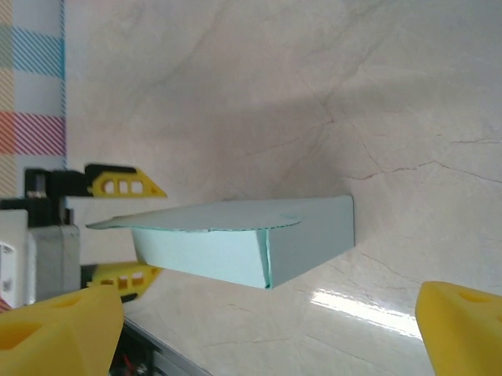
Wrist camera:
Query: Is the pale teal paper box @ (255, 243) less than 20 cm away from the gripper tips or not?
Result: yes
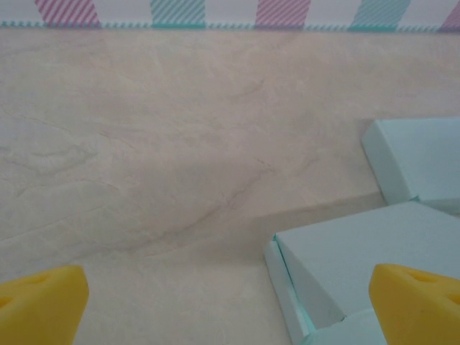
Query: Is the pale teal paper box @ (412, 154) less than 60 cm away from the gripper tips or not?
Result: yes
